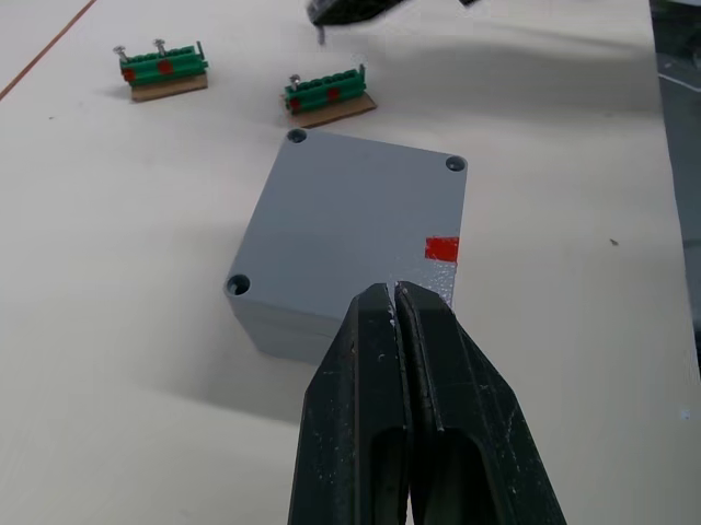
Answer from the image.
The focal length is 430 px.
Q: Give an estimate of the distance between the point at (356,49) and the flat grey lid at (351,225). (Unit: millimetres) Tell me briefly.
A: About 184 mm, straight-line.
Q: depth of the flat grey lid at (351,225)
(Unit: millimetres) Tell me briefly.
A: Around 144 mm.
Q: Could you estimate how far the point at (356,49) is from the camera, in millimetres? Tell me briefly.
A: That's 278 mm.
